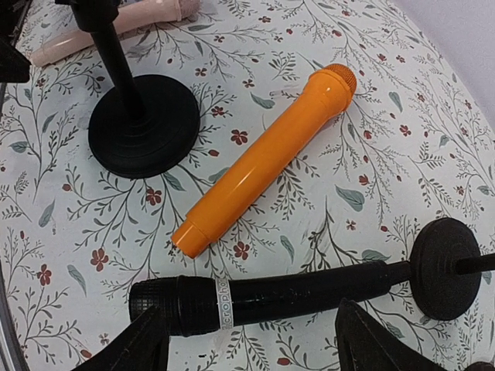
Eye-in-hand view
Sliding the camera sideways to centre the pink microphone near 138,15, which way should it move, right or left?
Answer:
left
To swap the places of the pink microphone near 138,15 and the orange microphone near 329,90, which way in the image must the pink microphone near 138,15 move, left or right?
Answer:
right
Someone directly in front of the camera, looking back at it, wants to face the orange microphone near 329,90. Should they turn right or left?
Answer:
left
